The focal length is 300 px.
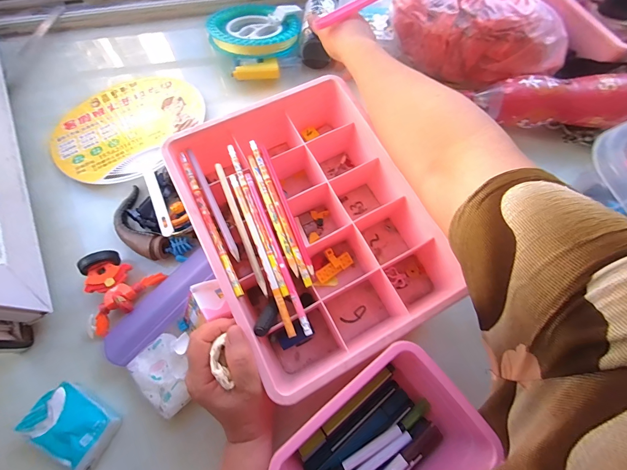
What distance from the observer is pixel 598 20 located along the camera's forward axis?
45.8 centimetres

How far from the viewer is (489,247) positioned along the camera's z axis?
0.683 feet

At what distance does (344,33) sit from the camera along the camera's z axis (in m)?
0.390

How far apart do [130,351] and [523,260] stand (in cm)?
38.0

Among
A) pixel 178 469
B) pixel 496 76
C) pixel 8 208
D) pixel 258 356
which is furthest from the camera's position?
pixel 496 76

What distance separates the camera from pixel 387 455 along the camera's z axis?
299mm

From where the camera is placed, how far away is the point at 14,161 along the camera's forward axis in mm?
405

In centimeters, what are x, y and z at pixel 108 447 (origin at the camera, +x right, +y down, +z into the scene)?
(-21.2, 22.1, 31.1)

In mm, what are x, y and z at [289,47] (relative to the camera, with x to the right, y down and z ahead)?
(-39, -307, 492)

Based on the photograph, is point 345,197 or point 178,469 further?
point 345,197

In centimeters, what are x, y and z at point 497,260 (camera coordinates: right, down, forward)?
(12.5, 1.8, 20.4)

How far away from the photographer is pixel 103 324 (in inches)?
13.87

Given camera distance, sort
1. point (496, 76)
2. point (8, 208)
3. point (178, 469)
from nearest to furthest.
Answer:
point (178, 469) < point (8, 208) < point (496, 76)

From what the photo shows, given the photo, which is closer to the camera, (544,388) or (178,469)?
(544,388)

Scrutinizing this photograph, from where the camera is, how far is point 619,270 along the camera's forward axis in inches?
6.02

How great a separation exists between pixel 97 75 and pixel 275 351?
0.584 metres

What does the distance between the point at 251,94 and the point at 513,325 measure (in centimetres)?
48.7

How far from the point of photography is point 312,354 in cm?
34.8

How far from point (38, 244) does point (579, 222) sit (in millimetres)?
541

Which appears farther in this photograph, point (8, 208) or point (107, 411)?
point (8, 208)

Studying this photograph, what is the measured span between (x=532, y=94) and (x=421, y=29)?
18.9 centimetres

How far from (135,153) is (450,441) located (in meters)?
0.532

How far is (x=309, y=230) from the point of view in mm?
386
